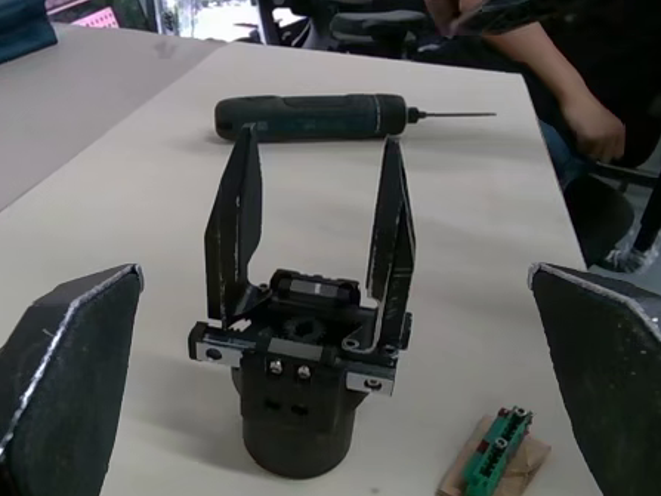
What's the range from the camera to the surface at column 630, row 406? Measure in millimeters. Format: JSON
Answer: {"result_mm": 77}
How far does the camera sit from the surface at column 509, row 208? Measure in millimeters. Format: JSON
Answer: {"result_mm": 439}
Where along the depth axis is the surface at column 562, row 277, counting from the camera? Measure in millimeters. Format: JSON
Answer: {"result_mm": 89}
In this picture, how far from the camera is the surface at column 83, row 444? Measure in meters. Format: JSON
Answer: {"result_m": 0.073}
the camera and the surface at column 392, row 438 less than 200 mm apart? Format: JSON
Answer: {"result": false}
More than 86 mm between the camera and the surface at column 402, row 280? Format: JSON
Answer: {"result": true}
